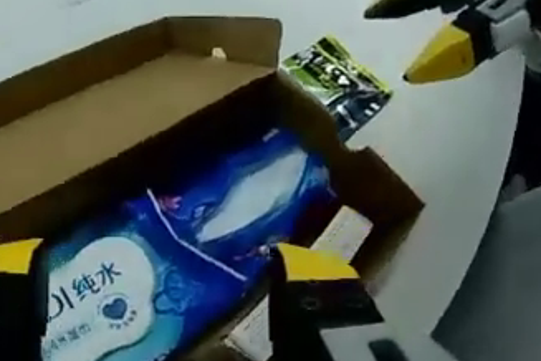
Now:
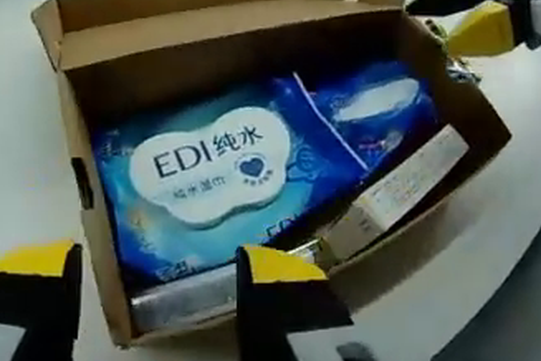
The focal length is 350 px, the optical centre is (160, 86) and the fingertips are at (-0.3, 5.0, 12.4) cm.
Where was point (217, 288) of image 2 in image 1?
out of view
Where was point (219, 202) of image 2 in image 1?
[90, 348]
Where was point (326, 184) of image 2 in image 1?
[199, 312]
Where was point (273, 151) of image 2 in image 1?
[135, 287]
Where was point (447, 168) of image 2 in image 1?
[350, 254]
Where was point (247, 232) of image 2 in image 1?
out of view
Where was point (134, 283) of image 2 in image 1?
out of view
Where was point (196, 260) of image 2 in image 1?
out of view
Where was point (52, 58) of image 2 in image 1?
out of view
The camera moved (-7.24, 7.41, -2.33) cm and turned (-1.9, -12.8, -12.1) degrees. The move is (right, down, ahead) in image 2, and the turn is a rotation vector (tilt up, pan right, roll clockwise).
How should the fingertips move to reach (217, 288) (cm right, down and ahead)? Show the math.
Same point in image 1: out of view, so can't triangulate
Depth by eye ≈ 17.0 cm
Right of the camera ≈ 3.2 cm
Down from the camera ≈ 11.3 cm
From the fingertips = (right, down, depth) - fingertips = (3.2, 11.3, 17.0) - (-0.3, 5.0, 12.4) = (3.5, 6.3, 4.6) cm
Would the fingertips close on that exact spot? no
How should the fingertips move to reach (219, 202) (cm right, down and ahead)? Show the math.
Same point in image 1: (90, 348)
Lens distortion: too large to triangulate
Depth by eye ≈ 20.2 cm
Right of the camera ≈ 3.6 cm
Down from the camera ≈ 7.0 cm
From the fingertips = (right, down, depth) - fingertips = (3.6, 7.0, 20.2) - (-0.3, 5.0, 12.4) = (3.9, 2.0, 7.8) cm
Would the fingertips close on that exact spot? no
